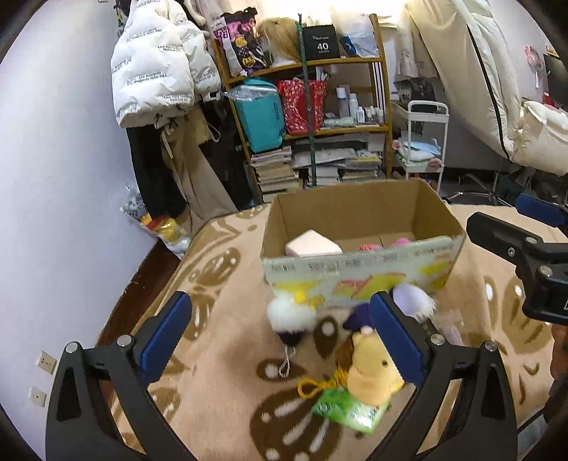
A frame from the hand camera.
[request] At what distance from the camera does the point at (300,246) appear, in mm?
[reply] 308 mm
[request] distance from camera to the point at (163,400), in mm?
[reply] 210 mm
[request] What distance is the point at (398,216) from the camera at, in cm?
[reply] 33.4 cm
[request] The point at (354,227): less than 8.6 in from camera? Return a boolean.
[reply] false
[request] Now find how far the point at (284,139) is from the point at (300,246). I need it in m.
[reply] 0.767 m
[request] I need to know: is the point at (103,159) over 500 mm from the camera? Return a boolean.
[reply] true
